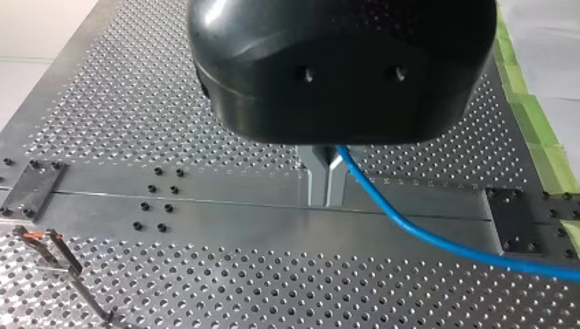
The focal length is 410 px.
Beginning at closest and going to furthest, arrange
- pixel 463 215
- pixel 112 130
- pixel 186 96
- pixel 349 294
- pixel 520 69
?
pixel 349 294, pixel 463 215, pixel 112 130, pixel 186 96, pixel 520 69

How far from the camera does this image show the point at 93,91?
27.08 inches

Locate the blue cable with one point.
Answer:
(424, 237)

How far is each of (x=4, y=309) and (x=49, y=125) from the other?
0.294m

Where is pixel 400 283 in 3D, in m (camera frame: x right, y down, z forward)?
(0.121, 0.121, 0.478)

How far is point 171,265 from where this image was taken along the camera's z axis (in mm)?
486

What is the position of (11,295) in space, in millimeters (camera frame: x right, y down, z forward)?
(-313, 130, 459)

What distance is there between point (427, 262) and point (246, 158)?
0.281 meters

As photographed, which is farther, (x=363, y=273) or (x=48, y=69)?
(x=48, y=69)

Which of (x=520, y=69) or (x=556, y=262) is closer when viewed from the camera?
(x=556, y=262)

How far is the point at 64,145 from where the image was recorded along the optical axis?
0.606 meters

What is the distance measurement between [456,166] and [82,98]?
1.939 ft

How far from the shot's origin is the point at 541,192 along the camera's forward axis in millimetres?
565

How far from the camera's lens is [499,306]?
0.462 m

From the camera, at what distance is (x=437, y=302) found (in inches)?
18.24

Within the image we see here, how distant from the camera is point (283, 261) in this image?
492 mm

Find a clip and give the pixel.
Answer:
[38, 240]

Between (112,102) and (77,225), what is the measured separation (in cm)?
23.8

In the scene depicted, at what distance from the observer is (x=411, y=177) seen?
580mm
